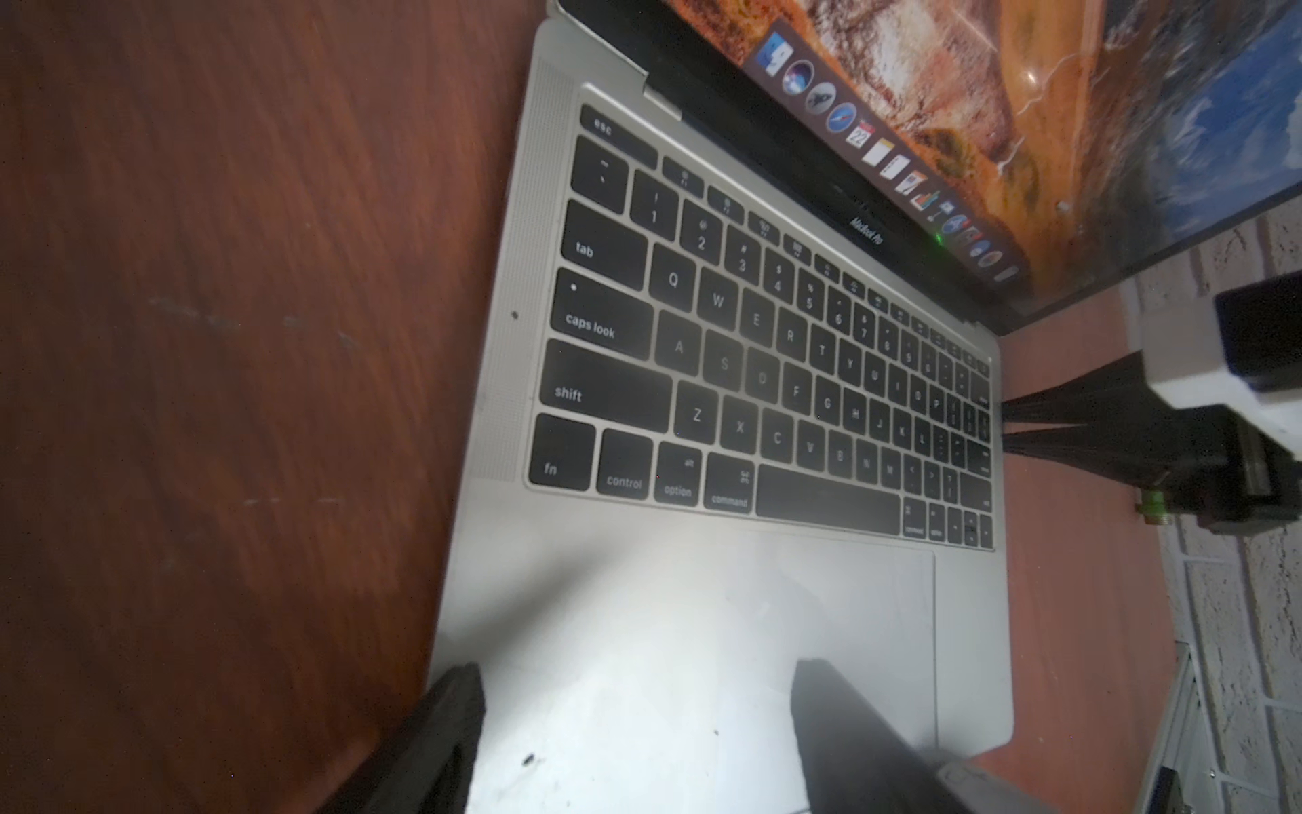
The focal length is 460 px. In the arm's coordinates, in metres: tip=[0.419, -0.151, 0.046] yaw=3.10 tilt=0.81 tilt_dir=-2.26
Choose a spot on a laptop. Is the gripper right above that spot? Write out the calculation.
Laptop: pixel (797, 207)
Where the gripper would land: (580, 639)
Error right in the image ≈ 0.091 m
Error up in the image ≈ 0.142 m
Image right, in the arm's axes = (cos(yaw), sin(yaw)) = (cos(3.10), sin(3.10)) = (-0.999, 0.042)
Image up, in the arm's axes = (-sin(yaw), cos(yaw)) = (-0.042, -0.999)
Move = error right * image right + error up * image up = 0.091 * (-0.999, 0.042) + 0.142 * (-0.042, -0.999) = (-0.097, -0.138) m
New position = tip + move = (0.419, -0.151) + (-0.097, -0.138) = (0.322, -0.289) m
Distance to move = sqrt((-0.097)^2 + (-0.138)^2) = 0.169 m
Lined up (within 0.02 m)? 0.169 >= 0.02, so no
